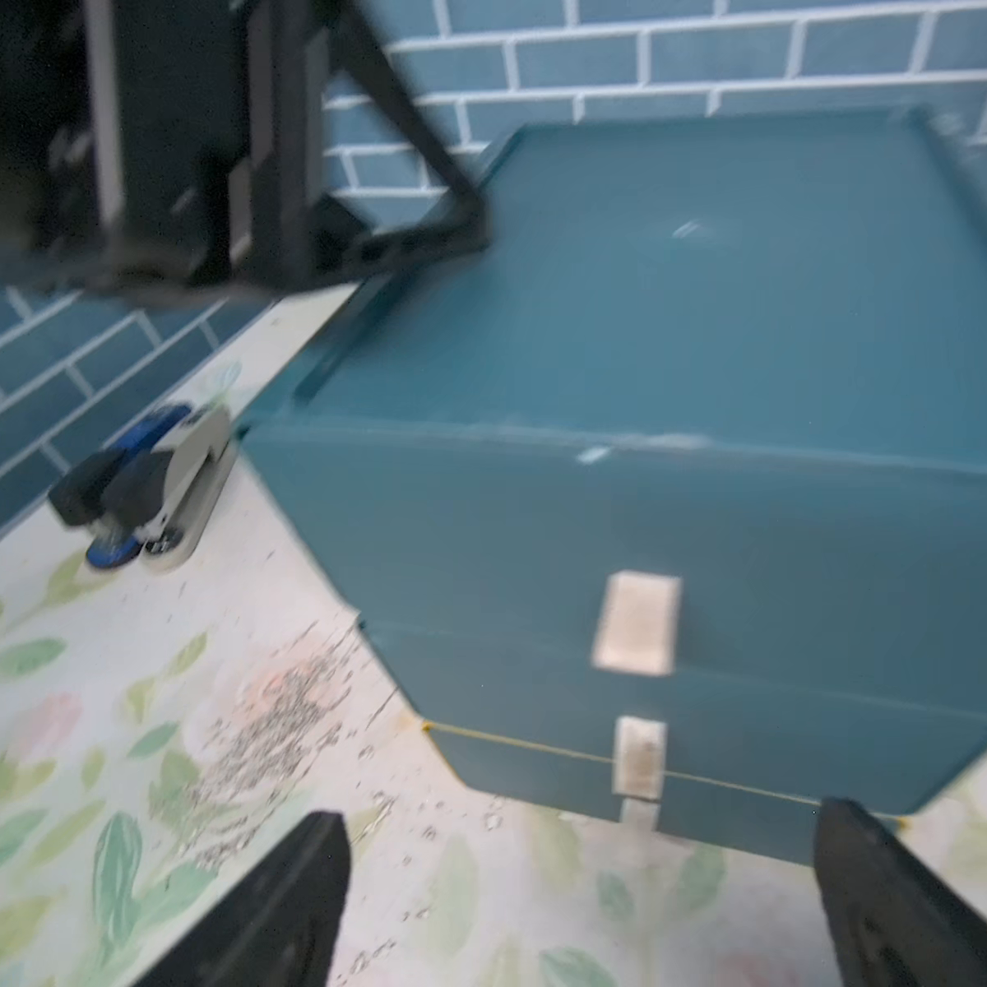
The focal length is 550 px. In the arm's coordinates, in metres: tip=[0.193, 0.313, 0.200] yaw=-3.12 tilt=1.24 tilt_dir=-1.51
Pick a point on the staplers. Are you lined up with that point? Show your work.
Staplers: pixel (145, 496)
Spot straight below the gripper: (619, 977)
Offset right in the image ≈ -0.318 m
Offset up in the image ≈ 0.248 m
Image right, in the arm's axes = (cos(yaw), sin(yaw)) = (cos(-3.12), sin(-3.12)) = (-1.000, -0.022)
Image up, in the arm's axes = (-sin(yaw), cos(yaw)) = (0.022, -1.000)
Move = offset right × image right + offset up × image up = -0.318 × (-1.000, -0.022) + 0.248 × (0.022, -1.000) = (0.323, -0.241) m
Goal = tip + move = (0.193, 0.313) + (0.323, -0.241) = (0.516, 0.072) m
Length of the move = √(0.323² + (-0.241)²) = 0.403 m
Lined up (within 0.02 m)? 0.403 ≥ 0.02, so no
